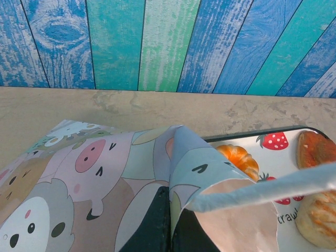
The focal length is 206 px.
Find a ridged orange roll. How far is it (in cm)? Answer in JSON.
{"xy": [239, 157], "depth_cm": 34.7}
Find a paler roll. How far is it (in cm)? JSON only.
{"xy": [317, 217], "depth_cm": 31.0}
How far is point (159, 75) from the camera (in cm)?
46.1
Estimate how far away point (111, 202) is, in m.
0.139
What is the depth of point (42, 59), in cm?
39.2
